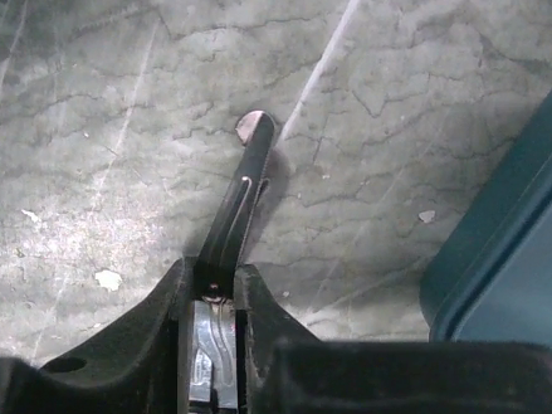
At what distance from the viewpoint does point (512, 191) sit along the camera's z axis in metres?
0.131

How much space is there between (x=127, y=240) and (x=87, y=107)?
0.041 m

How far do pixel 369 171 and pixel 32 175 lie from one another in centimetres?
9.6

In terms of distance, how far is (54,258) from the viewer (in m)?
0.146

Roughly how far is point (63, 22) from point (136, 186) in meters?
0.047

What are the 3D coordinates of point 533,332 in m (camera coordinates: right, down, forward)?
(0.083, 0.040, 0.164)

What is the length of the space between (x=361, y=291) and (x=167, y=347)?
0.081 metres

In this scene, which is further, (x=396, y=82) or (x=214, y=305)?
(x=214, y=305)

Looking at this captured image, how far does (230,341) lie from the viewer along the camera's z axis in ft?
0.519

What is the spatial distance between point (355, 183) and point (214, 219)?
42mm

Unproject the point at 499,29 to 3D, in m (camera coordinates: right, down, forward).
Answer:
(0.057, -0.045, 0.130)

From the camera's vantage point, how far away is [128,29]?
0.125m

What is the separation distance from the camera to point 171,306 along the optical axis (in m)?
0.105

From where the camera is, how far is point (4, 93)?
128 mm

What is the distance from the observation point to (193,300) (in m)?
0.136

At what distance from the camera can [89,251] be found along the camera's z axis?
0.146 meters

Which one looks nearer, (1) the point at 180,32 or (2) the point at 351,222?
(1) the point at 180,32

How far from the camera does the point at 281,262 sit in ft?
0.494

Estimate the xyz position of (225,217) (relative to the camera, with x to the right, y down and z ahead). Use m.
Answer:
(-0.015, 0.003, 0.143)

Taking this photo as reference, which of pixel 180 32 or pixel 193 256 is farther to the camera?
pixel 193 256

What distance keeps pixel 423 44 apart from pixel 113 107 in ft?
0.273
